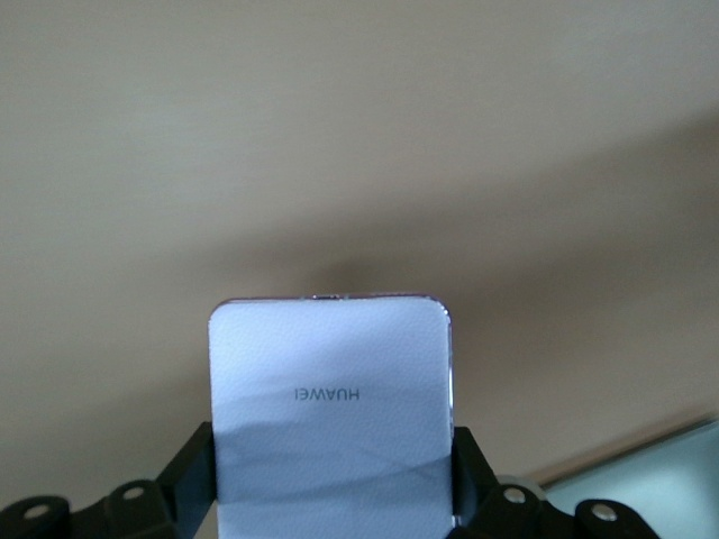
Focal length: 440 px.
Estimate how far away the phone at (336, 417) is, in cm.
13.0
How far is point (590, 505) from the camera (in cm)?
10.0
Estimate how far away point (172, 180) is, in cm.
26.9
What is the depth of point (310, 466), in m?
0.13
